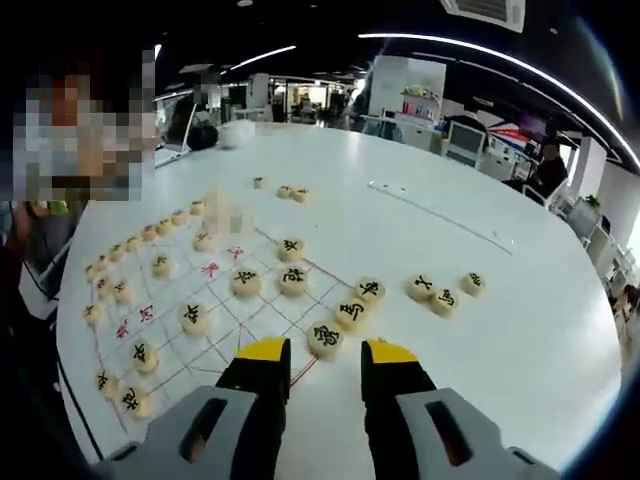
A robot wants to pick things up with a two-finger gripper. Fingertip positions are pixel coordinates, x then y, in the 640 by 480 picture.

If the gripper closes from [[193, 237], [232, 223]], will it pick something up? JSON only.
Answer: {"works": false, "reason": "misses"}

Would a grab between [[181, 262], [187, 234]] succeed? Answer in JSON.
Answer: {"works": false, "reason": "misses"}

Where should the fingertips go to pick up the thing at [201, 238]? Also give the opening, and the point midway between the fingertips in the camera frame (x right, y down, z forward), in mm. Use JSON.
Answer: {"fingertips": [[187, 249], [221, 236]], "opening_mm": 45, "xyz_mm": [-142, 2, 220]}

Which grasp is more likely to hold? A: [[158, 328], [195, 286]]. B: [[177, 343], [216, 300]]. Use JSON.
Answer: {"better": "B", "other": "misses"}

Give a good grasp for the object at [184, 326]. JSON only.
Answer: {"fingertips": [[176, 344], [214, 297]]}

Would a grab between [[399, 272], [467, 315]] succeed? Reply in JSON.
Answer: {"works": true}

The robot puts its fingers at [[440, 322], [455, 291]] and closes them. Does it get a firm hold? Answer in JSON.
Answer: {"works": true}

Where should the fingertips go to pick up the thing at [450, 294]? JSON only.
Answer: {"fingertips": [[423, 311], [439, 283]]}

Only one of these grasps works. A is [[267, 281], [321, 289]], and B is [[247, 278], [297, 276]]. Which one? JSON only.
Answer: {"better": "A", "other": "finger_hits_object"}

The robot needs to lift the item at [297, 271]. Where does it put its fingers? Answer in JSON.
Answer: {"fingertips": [[267, 284], [320, 281]]}

